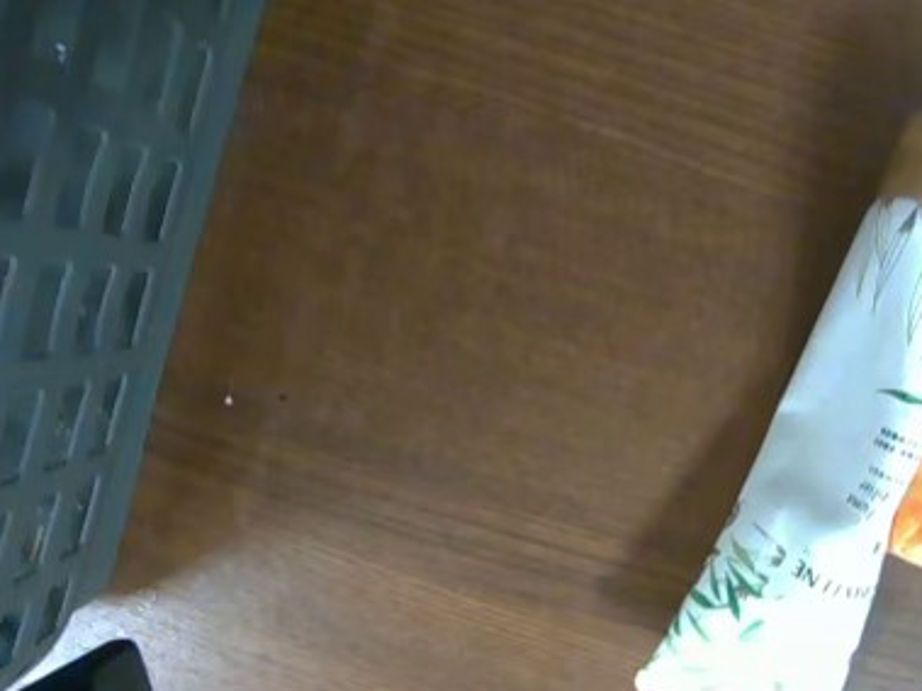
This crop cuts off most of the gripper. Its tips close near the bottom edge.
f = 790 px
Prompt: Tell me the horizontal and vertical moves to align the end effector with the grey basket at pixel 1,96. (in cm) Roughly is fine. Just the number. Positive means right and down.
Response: [-12, -6]

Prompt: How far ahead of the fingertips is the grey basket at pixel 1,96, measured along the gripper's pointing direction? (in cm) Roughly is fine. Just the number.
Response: 11

